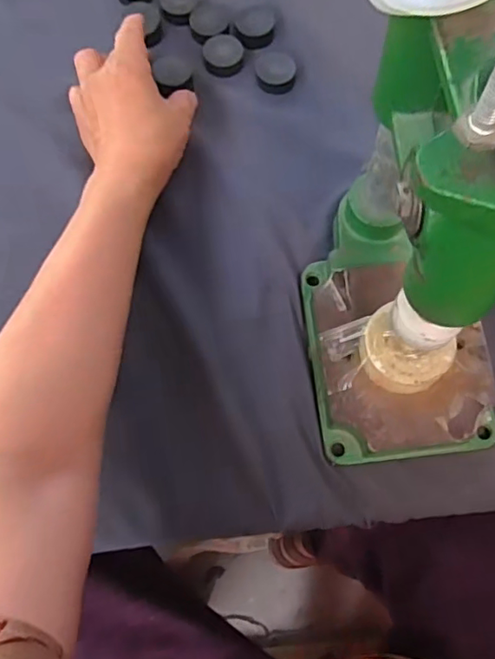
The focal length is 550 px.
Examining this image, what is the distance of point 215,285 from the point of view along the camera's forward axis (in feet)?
1.324

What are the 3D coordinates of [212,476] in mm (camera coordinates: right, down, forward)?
(-23, 98, 363)

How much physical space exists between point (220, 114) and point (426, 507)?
1.114 feet

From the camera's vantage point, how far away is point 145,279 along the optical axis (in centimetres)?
39.6

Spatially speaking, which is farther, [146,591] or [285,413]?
[146,591]

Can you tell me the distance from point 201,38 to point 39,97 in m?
0.148

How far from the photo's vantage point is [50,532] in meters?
0.250

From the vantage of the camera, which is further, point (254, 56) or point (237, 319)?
point (254, 56)

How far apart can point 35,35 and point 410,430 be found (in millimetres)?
457

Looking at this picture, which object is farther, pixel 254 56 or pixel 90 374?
pixel 254 56

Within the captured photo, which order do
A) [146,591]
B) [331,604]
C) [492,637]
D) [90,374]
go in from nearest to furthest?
[90,374] < [492,637] < [146,591] < [331,604]

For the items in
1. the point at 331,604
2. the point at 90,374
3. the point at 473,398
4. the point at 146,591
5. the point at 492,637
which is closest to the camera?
the point at 90,374

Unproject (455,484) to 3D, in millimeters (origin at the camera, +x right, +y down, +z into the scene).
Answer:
(143, 106, 365)

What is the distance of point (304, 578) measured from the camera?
0.772 m

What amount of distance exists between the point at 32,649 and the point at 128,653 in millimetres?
258

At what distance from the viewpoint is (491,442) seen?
36.0cm

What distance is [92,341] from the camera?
0.320 meters

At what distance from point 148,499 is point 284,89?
1.133ft

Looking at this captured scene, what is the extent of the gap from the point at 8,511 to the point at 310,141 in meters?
0.348

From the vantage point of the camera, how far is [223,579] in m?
0.792

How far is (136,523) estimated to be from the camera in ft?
1.166

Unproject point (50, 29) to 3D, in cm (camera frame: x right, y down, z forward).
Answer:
(-17.1, -26.3, 50.3)

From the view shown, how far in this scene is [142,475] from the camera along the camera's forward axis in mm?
364
